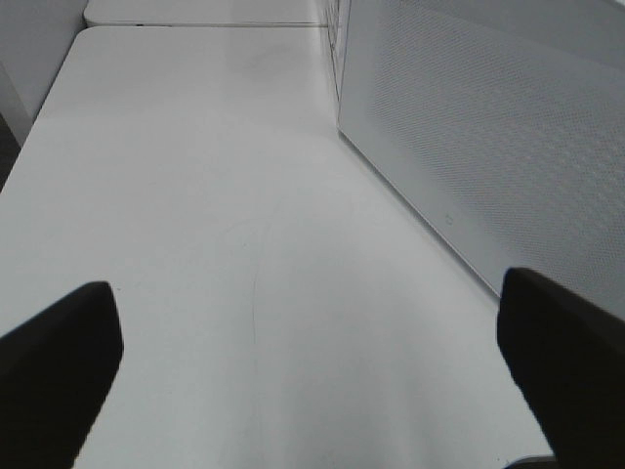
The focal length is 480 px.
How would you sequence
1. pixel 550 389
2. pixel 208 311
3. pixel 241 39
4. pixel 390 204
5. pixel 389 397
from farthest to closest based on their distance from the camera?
1. pixel 241 39
2. pixel 390 204
3. pixel 208 311
4. pixel 389 397
5. pixel 550 389

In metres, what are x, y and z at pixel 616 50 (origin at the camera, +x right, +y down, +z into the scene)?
(0.160, -0.085, 0.255)

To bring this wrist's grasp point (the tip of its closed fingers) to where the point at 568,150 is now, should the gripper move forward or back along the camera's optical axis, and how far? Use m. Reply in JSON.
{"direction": "forward", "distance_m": 0.181}

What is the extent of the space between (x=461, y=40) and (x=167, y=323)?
12.38 inches

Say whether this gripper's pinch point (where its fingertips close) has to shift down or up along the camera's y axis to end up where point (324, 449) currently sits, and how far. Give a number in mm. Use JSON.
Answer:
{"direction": "down", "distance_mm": 131}

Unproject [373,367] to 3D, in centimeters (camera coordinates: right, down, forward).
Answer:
(4.9, 12.0, 37.5)

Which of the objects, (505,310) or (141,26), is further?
(141,26)

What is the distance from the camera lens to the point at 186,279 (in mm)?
425

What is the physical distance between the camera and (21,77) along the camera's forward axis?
0.558 metres

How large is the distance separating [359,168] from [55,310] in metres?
0.444

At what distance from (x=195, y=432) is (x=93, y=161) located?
1.052ft

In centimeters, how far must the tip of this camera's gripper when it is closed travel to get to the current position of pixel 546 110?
25.6

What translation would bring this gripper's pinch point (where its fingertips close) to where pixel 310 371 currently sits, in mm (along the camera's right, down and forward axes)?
(0, 90, 251)

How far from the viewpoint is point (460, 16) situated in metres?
0.339

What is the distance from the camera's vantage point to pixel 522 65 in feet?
1.015

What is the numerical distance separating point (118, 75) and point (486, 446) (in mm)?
589

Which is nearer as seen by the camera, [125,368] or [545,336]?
[545,336]

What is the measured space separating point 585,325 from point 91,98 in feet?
2.061

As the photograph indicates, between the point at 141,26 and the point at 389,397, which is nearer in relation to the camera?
the point at 389,397

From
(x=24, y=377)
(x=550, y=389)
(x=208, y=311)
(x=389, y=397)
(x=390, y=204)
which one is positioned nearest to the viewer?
(x=24, y=377)

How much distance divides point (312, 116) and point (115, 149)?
0.229 meters

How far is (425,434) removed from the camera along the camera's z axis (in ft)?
1.125

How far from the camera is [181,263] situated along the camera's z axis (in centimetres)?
43.7

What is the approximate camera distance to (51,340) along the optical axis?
91mm

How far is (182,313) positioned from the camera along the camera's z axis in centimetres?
40.4

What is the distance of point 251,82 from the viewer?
631mm

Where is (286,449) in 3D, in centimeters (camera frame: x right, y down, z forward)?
(-1.7, 16.3, 33.4)
